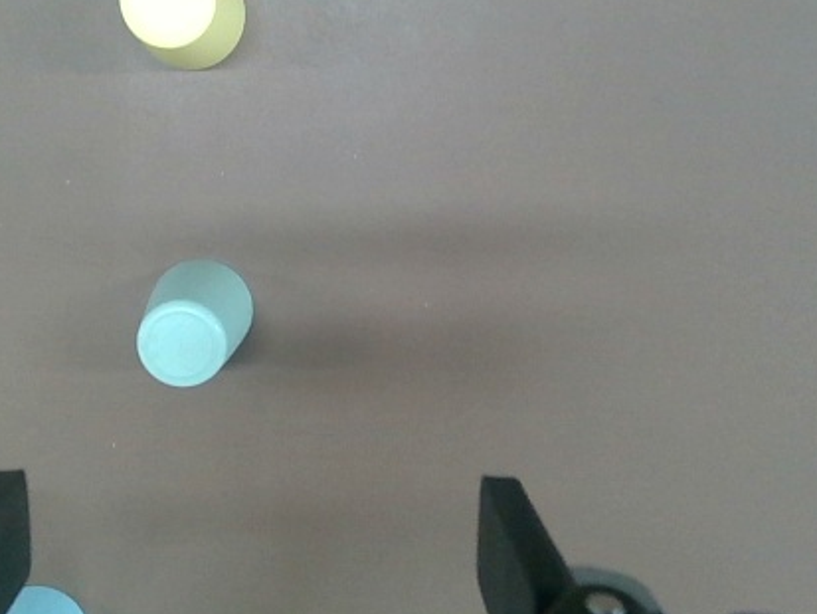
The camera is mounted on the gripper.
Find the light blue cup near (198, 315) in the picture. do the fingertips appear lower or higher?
lower
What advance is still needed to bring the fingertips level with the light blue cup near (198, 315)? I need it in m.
0.305m
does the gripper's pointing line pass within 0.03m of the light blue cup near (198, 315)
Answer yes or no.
no
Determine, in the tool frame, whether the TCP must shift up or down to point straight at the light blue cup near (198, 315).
down
